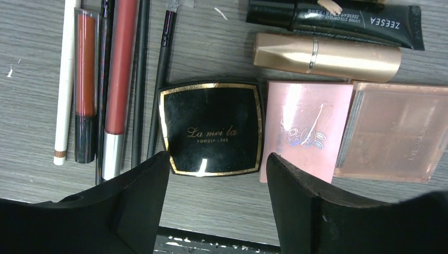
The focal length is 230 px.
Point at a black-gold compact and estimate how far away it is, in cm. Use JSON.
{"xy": [211, 128], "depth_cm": 14.3}
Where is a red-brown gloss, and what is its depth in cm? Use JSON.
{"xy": [85, 85], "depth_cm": 14.8}
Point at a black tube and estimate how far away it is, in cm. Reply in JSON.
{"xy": [344, 18], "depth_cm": 11.8}
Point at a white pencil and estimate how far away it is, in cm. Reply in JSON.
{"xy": [65, 79], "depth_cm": 15.1}
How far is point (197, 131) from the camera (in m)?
0.144
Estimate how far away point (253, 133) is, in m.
0.145
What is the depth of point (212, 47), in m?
0.144
